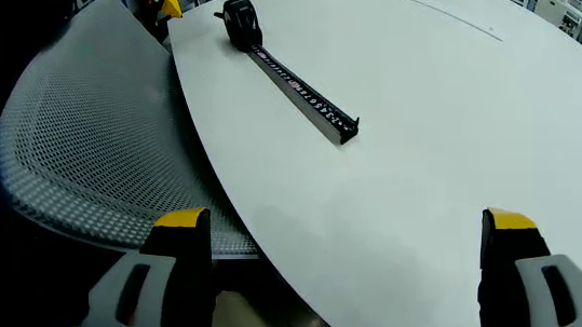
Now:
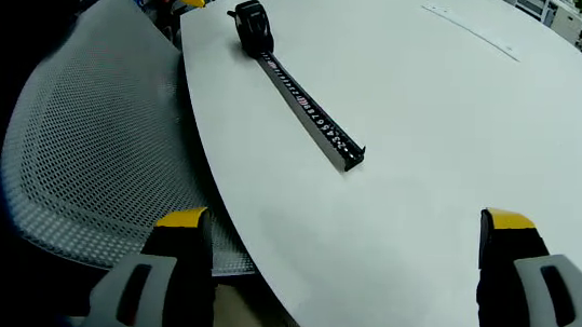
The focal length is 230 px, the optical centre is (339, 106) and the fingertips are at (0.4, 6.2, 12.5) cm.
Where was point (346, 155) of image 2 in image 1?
[340, 129]
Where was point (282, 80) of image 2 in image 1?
[273, 68]
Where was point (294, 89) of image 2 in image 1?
[285, 74]
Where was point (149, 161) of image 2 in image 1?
[144, 148]
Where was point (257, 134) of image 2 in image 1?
[252, 119]
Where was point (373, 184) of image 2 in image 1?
[370, 159]
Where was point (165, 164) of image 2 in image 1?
[161, 152]
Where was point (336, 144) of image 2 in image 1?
[330, 119]
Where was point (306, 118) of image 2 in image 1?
[299, 99]
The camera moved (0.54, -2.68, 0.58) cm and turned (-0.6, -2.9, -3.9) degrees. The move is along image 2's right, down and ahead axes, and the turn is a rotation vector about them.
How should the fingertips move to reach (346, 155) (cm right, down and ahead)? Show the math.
Match in image 1: (340, 129)
Lens distortion: small
Corrected for the turn = (340, 129) rotated by (0.6, 2.9, 3.9) degrees = (350, 127)
Disparity in y = 127 − 155 = -28 px
Pixels from centre = 127 − 106 = 21 px
Depth = (focal length × move down − pixels from centre × move ahead) ÷ disparity = (230 × (-2.68) − 21 × 0.58) ÷ (-28) = (-616.4 − 12.18) ÷ (-28) = -628.58 ÷ (-28) = 22.4 cm
Right of the camera = (x − centre x) × depth ÷ focal length = (346 − 339) × 22.4 ÷ 230 = 0.7 cm
Down from the camera = (y − centre y) × depth ÷ focal length = (155 − 106) × 22.4 ÷ 230 = 4.8 cm
Offset = (right, down, depth) − fingertips = (0.7, 4.8, 22.4) − (0.4, 6.2, 12.5) = (0.3, -1.4, 9.9) cm
Between the fingers? no
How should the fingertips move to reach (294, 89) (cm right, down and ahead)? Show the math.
Match in image 1: (285, 74)
Lens distortion: small
Corrected for the turn = (285, 74) rotated by (0.6, 2.9, 3.9) degrees = (299, 69)
Disparity in y = 69 − 89 = -20 px
Pixels from centre = 69 − 106 = -37 px
Depth = (focal length × move down − pixels from centre × move ahead) ÷ disparity = (230 × (-2.68) − (-37) × 0.58) ÷ (-20) = (-616.4 − (-21.46)) ÷ (-20) = -594.94 ÷ (-20) = 29.7 cm
Right of the camera = (x − centre x) × depth ÷ focal length = (294 − 339) × 29.7 ÷ 230 = -5.8 cm
Down from the camera = (y − centre y) × depth ÷ focal length = (89 − 106) × 29.7 ÷ 230 = -2.2 cm
Offset = (right, down, depth) − fingertips = (-5.8, -2.2, 29.7) − (0.4, 6.2, 12.5) = (-6.2, -8.4, 17.2) cm
Between the fingers? no
